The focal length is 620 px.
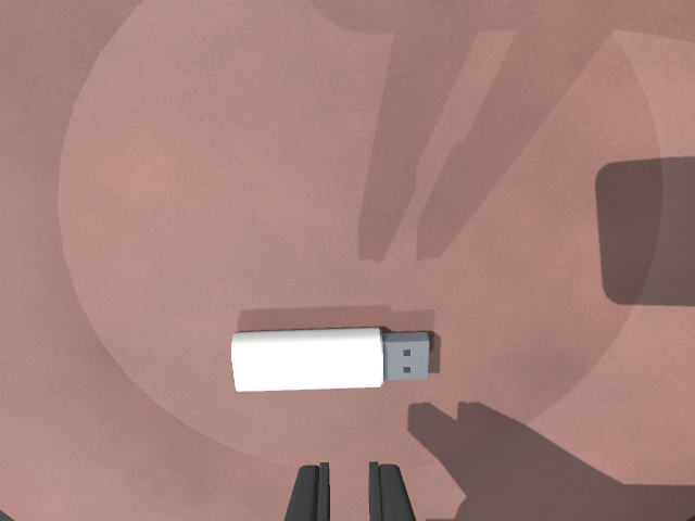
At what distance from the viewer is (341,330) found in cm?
16.0

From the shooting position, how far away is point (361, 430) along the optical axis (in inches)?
7.04

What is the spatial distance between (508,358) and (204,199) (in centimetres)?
9.0

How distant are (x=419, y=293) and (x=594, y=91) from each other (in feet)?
0.204

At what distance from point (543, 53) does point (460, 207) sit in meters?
0.038

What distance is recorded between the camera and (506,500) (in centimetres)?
18.5

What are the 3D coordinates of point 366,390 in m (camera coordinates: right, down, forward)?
(0.005, 0.036, 0.173)

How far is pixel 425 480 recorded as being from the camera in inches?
7.32

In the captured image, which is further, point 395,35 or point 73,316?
point 73,316

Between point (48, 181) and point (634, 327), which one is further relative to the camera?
point (634, 327)

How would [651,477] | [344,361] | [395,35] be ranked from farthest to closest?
[651,477] → [344,361] → [395,35]

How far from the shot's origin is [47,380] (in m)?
0.163

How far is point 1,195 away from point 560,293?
0.137 metres

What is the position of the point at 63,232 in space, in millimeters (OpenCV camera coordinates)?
(-69, -7, 150)

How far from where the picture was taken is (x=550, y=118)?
14.0 centimetres

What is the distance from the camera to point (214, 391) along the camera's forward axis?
172 mm

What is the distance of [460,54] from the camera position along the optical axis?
13.4 cm

